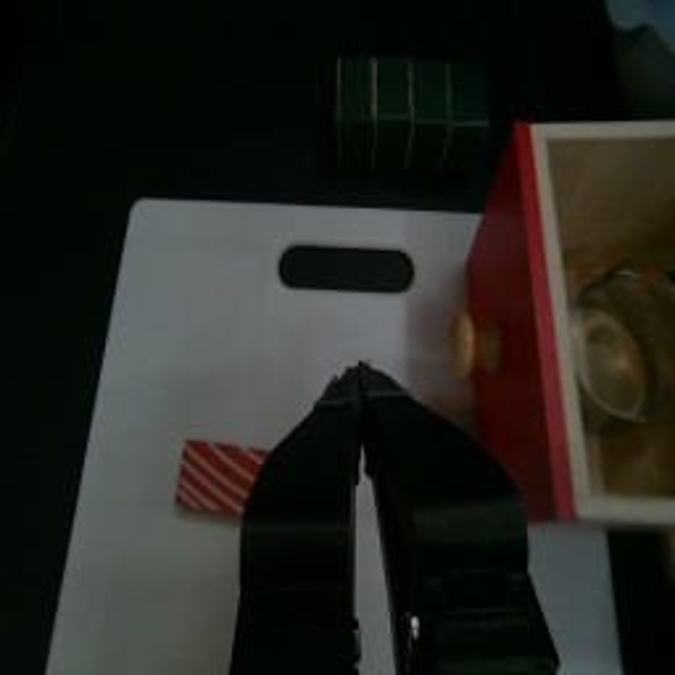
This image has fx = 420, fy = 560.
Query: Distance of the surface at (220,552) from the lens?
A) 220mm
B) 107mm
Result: A
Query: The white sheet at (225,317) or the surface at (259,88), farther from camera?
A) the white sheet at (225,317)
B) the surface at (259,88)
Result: B
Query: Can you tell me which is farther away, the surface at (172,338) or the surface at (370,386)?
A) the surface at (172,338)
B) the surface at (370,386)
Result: A
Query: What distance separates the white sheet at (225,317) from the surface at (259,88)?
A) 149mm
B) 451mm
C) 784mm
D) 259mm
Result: A
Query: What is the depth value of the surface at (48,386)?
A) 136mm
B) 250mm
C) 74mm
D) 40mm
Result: B
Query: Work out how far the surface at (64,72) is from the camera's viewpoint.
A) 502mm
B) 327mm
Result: B
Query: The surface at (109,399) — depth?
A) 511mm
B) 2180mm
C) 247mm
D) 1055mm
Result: C
